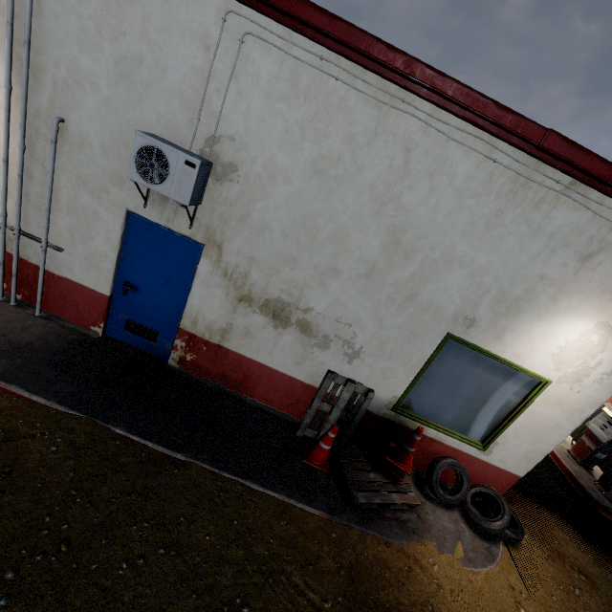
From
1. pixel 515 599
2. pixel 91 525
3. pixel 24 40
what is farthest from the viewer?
pixel 515 599

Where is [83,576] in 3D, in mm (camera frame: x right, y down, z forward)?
(-1899, 2307, 2613)

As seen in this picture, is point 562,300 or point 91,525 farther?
point 562,300

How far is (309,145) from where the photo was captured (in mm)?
3633

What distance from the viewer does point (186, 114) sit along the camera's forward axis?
11.9 feet

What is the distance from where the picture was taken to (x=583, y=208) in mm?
3596

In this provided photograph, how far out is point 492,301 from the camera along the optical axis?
4117 millimetres

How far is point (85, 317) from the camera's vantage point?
487 centimetres

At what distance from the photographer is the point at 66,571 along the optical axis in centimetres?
260

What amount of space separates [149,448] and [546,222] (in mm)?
5582

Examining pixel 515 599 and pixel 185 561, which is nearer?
pixel 185 561

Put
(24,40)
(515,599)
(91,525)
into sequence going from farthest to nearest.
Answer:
(515,599) > (24,40) > (91,525)

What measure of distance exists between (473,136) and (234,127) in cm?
274

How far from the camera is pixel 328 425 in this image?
4.84 m

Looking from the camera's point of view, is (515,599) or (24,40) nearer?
(24,40)

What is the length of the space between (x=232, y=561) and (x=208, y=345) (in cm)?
273

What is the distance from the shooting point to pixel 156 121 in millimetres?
3701

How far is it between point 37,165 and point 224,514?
16.4 ft

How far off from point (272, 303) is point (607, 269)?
4.33 m

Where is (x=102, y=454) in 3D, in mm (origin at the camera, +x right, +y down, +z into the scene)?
(-2332, 1706, 3512)

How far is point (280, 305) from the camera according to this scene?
175 inches

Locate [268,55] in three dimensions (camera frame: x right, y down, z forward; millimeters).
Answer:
(-413, -2732, 3344)

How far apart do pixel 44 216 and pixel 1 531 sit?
11.9 ft
